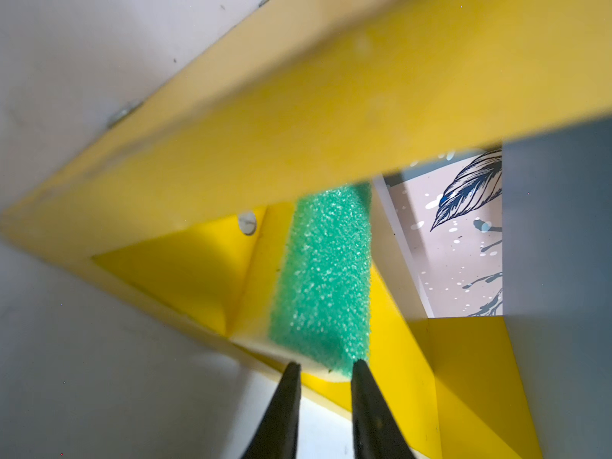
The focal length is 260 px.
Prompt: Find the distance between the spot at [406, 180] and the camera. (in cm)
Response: Roughly 43.7 centimetres from the viewpoint.

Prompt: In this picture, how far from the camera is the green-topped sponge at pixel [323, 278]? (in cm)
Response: Estimated at 10.0 centimetres.

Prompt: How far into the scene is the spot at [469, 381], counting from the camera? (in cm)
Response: Its depth is about 38.6 centimetres.

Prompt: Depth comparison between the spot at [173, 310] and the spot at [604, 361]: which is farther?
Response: The spot at [604, 361] is farther.

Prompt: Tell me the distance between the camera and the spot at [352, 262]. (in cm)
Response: 12.1 centimetres, roughly.

